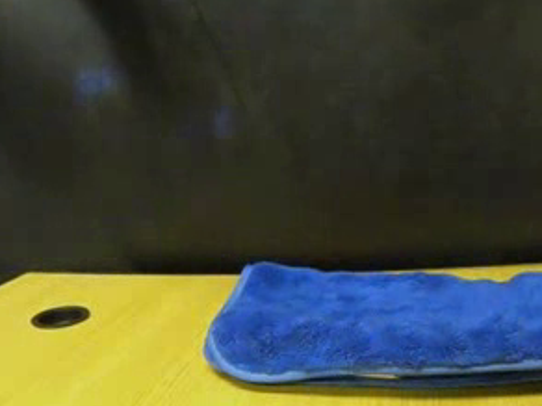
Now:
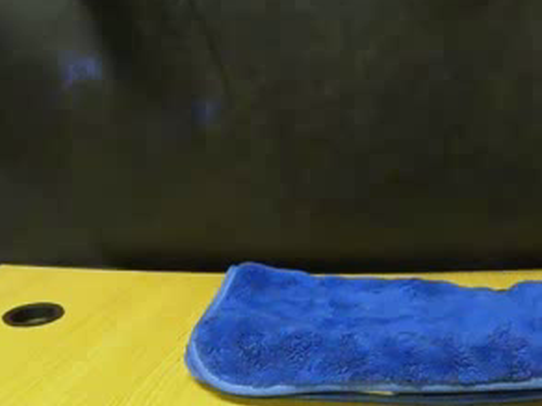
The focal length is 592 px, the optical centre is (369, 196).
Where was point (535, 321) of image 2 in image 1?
[531, 309]
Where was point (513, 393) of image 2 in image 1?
[507, 375]
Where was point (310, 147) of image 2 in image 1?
[319, 152]
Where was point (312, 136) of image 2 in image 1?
[320, 141]
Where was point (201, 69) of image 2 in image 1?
[212, 81]
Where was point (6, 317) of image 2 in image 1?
[34, 320]
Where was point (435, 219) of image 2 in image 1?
[440, 217]
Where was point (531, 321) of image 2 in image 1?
[527, 309]
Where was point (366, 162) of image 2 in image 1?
[372, 164]
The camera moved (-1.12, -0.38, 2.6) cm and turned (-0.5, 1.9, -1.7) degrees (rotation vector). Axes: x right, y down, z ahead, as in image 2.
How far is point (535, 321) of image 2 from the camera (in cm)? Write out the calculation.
Same point in image 1: (531, 309)
Lens distortion: too large to triangulate
Depth by eye ≈ 33.0 cm
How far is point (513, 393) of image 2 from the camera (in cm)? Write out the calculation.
Same point in image 1: (507, 375)
Lens distortion: too large to triangulate
Depth by eye ≈ 28.2 cm
